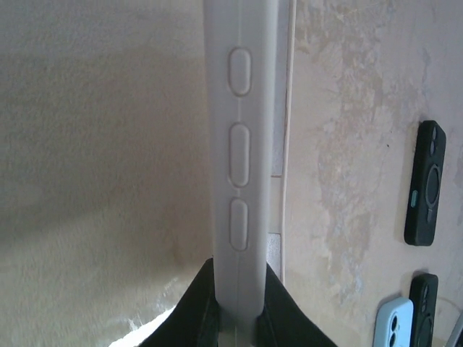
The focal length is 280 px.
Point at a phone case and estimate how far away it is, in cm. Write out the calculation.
Location: (430, 152)
Edge pixels: (417, 245), (434, 121)
Apparent size = √((434 - 417)² + (245 - 121)²) = 125 px
Actual size ≈ 14.8 cm
Depth = focal length · actual size / apparent size = 280 · 14.8 / 125 = 33.2 cm
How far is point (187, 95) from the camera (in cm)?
13.4
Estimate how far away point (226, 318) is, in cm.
6.4
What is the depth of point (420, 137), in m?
0.332
